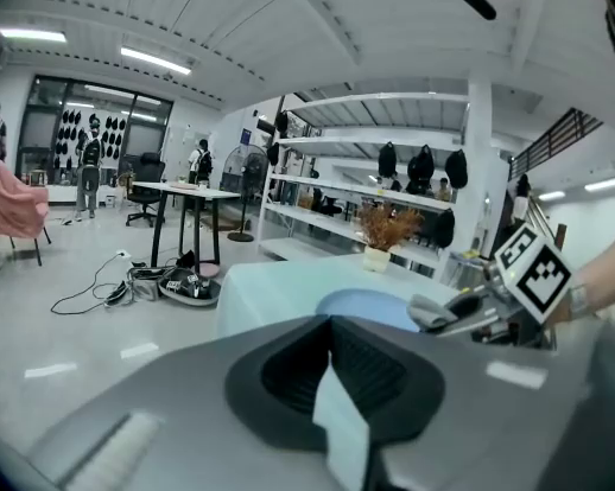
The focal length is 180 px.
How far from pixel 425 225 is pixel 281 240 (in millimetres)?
1772

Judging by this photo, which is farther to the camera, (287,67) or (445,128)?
(287,67)

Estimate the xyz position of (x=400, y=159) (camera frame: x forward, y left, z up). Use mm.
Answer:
(1540, -941, 865)

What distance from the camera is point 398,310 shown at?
0.36 m

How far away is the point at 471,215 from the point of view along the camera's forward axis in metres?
1.18

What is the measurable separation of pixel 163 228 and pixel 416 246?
3366 mm

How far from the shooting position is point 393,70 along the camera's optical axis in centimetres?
143.0

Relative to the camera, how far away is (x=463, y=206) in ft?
3.98

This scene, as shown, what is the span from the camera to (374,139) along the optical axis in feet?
4.04

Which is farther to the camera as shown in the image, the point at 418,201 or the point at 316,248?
the point at 316,248

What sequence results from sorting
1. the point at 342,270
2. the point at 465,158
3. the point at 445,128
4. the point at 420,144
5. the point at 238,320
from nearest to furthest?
the point at 238,320 < the point at 342,270 < the point at 465,158 < the point at 420,144 < the point at 445,128

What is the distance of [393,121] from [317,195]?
1.76 meters

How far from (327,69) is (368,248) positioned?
111.69 inches

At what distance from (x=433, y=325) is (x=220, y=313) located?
0.46m

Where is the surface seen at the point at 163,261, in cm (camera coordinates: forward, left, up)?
(160.3, 147.8, -19.5)

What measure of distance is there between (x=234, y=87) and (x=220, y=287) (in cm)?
387.8

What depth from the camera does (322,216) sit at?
2.04 m

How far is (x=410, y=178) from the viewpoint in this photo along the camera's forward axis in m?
1.09

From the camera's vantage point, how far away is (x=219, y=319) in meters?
0.45

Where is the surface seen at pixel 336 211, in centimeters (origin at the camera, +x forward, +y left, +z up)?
(322.9, -53.6, 62.5)

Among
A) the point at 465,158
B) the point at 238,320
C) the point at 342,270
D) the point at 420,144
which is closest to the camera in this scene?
the point at 238,320

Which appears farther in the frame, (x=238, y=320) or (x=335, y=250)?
(x=335, y=250)

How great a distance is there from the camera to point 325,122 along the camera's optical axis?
1.98 metres
